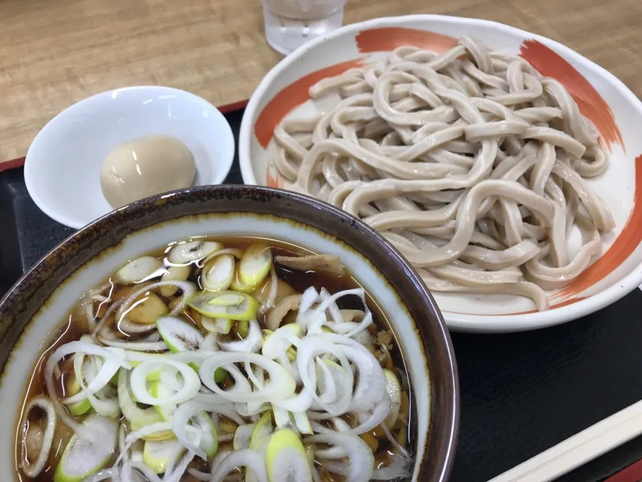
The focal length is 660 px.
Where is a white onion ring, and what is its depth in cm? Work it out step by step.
Pixel: (262, 395)
Edges: (200, 367), (295, 387)
Size in pixels = √((295 - 200)² + (387 - 367)²) = 97 px
Real size ≈ 3.5 cm
Depth = focal length · real size / size in pixels = 660 · 3.5 / 97 = 23.8 cm
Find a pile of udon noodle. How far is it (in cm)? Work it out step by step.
Pixel: (458, 168)
Edges: (284, 120), (610, 227)
Size in pixels = √((610 - 284)² + (227 - 120)²) = 343 px
Real size ≈ 18.5 cm
Depth = focal length · real size / size in pixels = 660 · 18.5 / 343 = 35.6 cm
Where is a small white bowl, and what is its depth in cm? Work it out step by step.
Pixel: (109, 128)
Edges: (25, 176), (221, 114)
Size in pixels = √((221 - 25)² + (176 - 114)²) = 206 px
Real size ≈ 11.5 cm
Depth = focal length · real size / size in pixels = 660 · 11.5 / 206 = 36.8 cm
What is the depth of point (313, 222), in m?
0.263
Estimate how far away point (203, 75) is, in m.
0.441
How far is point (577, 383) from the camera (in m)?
0.307
